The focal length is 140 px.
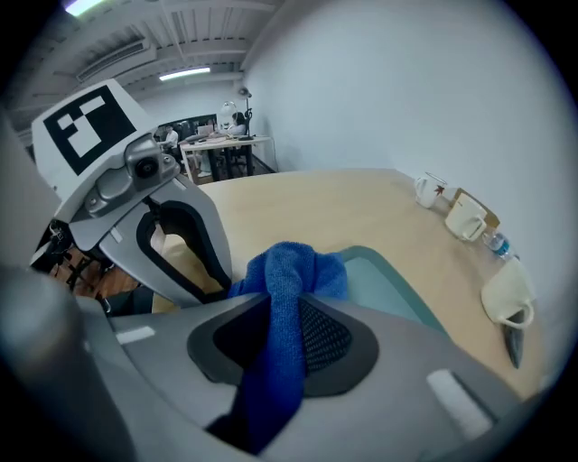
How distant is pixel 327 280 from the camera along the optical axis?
0.118 meters

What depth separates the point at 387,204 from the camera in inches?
11.64

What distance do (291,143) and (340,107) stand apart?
0.849m

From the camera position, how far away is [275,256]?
0.115 metres

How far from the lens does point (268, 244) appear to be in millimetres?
187

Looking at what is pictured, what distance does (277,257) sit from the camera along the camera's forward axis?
115 millimetres

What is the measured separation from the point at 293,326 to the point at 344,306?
0.147 feet

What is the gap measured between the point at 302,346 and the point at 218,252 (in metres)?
0.106

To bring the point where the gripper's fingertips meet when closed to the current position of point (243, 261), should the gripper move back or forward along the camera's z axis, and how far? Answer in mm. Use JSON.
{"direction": "forward", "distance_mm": 56}

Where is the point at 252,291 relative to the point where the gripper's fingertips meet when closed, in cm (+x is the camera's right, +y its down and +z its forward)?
(-2.4, 0.3, 0.4)

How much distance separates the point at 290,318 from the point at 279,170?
7.057 ft

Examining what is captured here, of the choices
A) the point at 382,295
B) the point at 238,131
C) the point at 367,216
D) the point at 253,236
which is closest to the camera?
the point at 382,295

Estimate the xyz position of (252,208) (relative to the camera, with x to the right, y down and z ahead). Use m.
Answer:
(-0.065, -0.034, 0.246)

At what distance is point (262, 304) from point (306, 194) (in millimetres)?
251

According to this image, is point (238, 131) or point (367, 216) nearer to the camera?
point (367, 216)

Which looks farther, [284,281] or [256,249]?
[256,249]

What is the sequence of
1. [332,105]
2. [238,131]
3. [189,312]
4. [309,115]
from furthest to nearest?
1. [238,131]
2. [309,115]
3. [332,105]
4. [189,312]

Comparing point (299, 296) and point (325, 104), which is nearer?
point (299, 296)

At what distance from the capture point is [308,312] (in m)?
0.086

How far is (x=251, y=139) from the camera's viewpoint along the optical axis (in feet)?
3.807

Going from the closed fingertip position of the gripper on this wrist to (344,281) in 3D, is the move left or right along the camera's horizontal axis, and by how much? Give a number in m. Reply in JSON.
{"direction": "right", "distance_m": 0.062}

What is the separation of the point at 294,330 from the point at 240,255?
11.1 cm

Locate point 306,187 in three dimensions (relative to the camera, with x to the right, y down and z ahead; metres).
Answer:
(0.046, -0.098, 0.324)

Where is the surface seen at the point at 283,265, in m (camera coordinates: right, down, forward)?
(-0.004, 0.032, 0.111)

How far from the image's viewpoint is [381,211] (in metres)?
0.268

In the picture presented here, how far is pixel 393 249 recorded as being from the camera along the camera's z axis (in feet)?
0.610

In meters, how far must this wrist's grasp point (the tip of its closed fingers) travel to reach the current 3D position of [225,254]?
0.059
